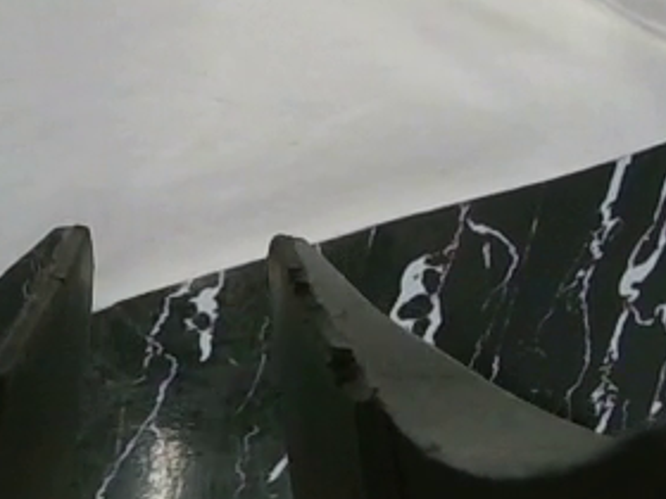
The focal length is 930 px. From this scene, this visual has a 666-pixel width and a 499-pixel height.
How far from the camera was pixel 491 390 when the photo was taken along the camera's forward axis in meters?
0.091

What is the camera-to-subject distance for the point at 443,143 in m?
0.320

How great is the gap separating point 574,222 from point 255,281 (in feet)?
0.493

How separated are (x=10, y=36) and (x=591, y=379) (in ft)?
1.050

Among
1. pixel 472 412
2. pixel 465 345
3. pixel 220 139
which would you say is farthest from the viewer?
pixel 465 345

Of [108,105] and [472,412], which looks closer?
[472,412]

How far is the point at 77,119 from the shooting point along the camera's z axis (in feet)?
0.771

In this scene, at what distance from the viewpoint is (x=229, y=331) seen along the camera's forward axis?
0.999ft

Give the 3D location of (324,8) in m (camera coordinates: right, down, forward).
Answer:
(-0.002, -0.071, 0.268)

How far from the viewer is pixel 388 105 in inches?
11.68

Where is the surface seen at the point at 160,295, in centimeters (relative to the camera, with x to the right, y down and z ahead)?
(-5.3, 1.4, 28.1)

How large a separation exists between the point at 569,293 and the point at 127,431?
201 millimetres

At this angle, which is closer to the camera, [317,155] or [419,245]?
[317,155]

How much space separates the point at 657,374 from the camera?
1.580 ft

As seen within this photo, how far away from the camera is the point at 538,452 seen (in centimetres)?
7.1

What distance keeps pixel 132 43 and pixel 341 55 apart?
0.227 feet

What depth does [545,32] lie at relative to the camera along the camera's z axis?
12.80 inches

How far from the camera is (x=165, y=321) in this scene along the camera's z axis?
287 millimetres

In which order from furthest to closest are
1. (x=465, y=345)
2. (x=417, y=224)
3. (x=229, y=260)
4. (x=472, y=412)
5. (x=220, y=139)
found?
1. (x=465, y=345)
2. (x=417, y=224)
3. (x=229, y=260)
4. (x=220, y=139)
5. (x=472, y=412)

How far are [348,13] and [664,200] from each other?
207 millimetres

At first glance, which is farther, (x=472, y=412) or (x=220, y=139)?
(x=220, y=139)

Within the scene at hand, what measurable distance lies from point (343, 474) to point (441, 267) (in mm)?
264

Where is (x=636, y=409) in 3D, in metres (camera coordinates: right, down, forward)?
(0.143, 0.075, 0.484)
